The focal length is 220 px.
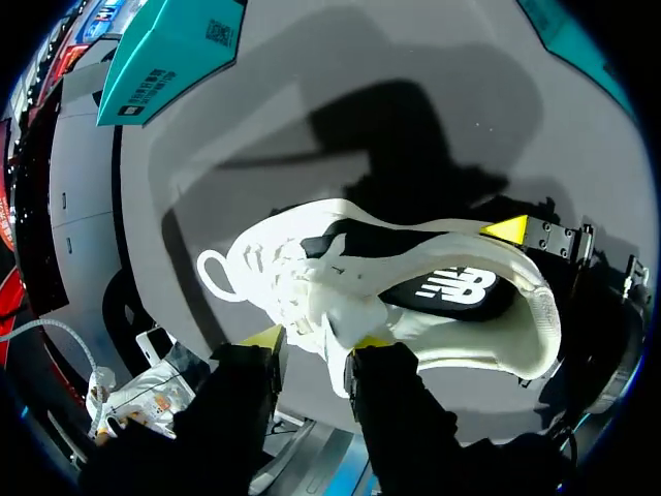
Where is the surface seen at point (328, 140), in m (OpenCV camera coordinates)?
(0.006, -0.102, 0.191)

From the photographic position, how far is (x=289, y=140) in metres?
0.207

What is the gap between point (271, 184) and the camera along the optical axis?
9.09 inches

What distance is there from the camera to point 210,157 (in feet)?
0.858

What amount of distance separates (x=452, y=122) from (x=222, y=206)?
285 mm

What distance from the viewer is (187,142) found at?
27.6cm

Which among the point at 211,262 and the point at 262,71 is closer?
the point at 262,71

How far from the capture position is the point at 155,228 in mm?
392

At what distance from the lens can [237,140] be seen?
0.235 metres

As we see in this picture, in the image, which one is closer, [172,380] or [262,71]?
[262,71]

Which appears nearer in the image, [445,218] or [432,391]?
[445,218]

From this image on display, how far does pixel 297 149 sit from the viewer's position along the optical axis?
0.207m

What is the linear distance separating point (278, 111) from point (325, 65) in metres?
0.073

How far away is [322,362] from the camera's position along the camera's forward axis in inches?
10.75

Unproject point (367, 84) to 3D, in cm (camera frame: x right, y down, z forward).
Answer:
(4.1, -15.2, 16.0)

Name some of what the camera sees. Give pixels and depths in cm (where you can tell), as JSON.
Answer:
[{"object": "dark insole", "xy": [454, 290], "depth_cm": 13.6}, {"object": "shoe", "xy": [311, 259]}, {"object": "tongue", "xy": [333, 362]}]

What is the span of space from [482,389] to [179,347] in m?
1.334

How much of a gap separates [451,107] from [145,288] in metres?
0.858
